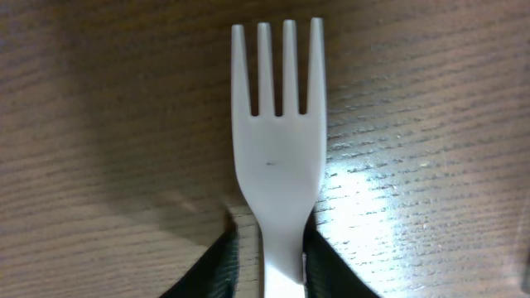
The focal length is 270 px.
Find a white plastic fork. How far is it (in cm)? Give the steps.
Pixel: (278, 141)
Endpoints: (235, 159), (324, 157)
Size in pixels = √((324 − 235)² + (159 − 157)²) = 89 px
True size ≈ 2.6 cm
Distance = focal length × true size ÷ size in pixels = 270 × 2.6 ÷ 89 = 7.9 cm
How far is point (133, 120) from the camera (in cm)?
7.3
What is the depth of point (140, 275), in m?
0.101
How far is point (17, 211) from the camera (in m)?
0.086
